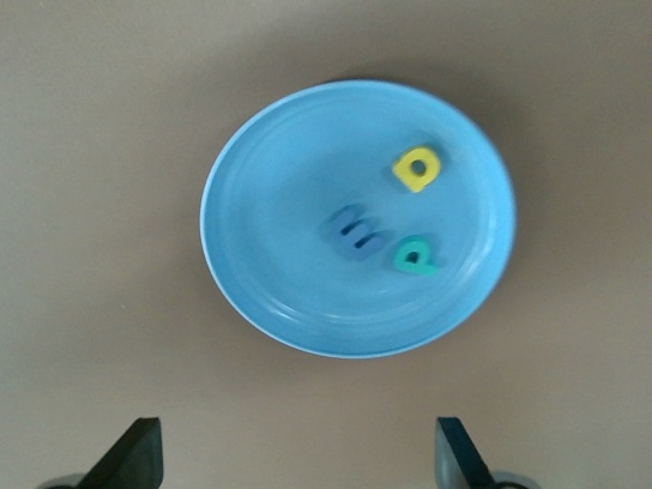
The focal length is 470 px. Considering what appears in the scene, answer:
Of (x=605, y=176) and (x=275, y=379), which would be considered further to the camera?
(x=275, y=379)

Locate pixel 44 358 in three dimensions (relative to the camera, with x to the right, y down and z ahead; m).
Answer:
(-0.231, 0.094, 0.380)

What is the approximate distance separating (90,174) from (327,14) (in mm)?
179

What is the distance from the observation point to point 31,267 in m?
0.337

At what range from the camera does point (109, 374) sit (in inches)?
15.23

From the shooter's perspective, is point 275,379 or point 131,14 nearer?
point 131,14

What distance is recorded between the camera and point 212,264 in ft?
0.991

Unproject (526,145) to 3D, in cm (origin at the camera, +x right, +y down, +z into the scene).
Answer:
(12.4, -6.1, 28.6)

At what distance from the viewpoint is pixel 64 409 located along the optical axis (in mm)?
408

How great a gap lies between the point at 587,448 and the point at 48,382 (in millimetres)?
484

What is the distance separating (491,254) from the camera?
301mm

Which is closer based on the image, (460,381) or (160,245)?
(160,245)

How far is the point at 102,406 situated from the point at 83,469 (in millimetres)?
98

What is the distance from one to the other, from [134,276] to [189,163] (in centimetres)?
10.1

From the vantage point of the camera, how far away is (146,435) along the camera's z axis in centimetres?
13.6

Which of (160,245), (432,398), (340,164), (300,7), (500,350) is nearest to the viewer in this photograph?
(300,7)

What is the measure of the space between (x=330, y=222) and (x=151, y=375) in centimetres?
20.9

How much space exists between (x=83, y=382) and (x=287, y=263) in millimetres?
219

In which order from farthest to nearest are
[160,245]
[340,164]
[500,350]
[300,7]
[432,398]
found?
[432,398] → [500,350] → [160,245] → [340,164] → [300,7]

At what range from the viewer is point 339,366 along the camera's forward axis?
377 millimetres

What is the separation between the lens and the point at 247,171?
0.288 m

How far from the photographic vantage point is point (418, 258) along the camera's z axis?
12.43 inches

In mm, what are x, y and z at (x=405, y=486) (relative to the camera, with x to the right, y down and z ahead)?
(79, 239, 452)
